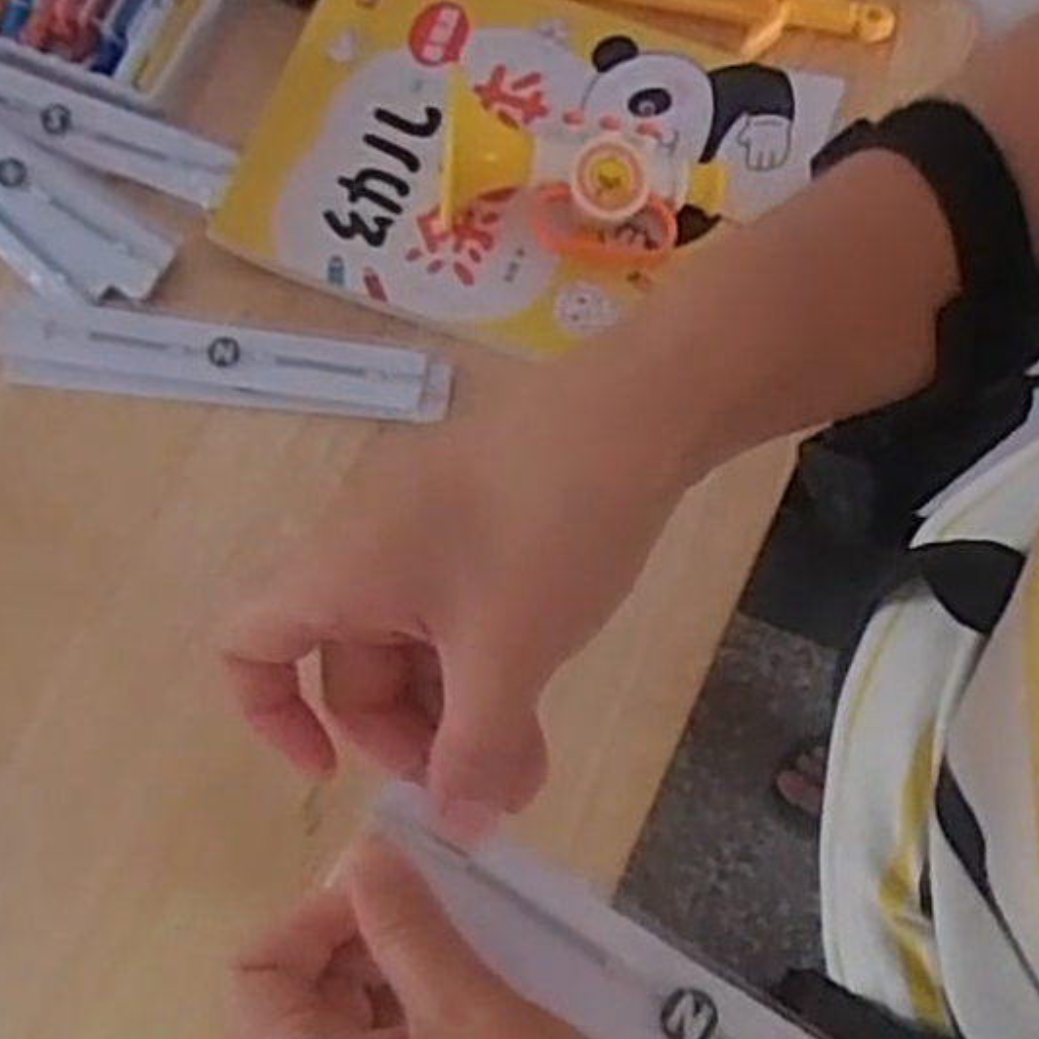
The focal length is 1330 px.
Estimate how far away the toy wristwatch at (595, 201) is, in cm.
61.1
